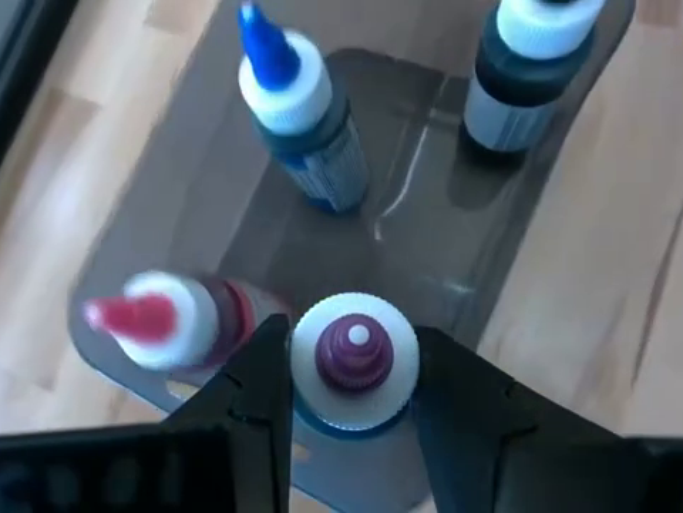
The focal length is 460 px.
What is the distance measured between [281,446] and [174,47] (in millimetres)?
278

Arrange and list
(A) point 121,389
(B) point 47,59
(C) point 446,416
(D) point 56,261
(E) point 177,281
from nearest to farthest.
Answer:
(C) point 446,416
(E) point 177,281
(A) point 121,389
(D) point 56,261
(B) point 47,59

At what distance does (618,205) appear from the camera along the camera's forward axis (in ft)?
0.704

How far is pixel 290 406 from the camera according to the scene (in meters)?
0.065

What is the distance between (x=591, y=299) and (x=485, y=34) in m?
0.125

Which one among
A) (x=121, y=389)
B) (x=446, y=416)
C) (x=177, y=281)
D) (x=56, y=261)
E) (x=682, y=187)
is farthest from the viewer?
(x=56, y=261)

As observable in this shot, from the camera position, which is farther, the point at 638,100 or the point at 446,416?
the point at 638,100

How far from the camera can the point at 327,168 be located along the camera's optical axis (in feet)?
0.576

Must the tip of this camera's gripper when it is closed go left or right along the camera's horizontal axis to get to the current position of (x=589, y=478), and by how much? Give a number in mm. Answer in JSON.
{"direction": "right", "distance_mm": 19}

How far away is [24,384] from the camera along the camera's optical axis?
0.798 feet

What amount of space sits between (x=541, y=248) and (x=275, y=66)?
14.9cm

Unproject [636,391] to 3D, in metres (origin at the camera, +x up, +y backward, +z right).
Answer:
(-0.057, -0.198, 0.125)

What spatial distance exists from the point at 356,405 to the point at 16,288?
25.7cm

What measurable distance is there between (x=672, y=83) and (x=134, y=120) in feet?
0.921

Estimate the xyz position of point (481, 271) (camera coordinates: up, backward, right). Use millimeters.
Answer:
(-7, -218, 65)

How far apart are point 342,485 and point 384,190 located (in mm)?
141

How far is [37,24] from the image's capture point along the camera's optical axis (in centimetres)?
27.2

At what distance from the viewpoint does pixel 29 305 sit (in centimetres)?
25.2

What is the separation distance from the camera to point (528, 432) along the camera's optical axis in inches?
2.36

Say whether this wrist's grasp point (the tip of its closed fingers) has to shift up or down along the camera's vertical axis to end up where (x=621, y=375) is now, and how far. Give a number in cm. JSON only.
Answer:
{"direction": "down", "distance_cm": 3.1}

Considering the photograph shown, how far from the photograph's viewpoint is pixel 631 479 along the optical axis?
40mm

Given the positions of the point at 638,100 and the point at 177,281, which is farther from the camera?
the point at 638,100

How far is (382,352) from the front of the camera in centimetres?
8.6

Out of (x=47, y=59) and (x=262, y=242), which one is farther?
(x=47, y=59)

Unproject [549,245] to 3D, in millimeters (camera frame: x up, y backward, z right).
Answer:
(5, -216, 96)

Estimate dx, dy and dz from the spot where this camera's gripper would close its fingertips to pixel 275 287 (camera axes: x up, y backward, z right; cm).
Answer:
(0.5, -12.2, -3.9)

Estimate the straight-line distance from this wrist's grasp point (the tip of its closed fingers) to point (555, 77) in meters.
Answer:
0.105
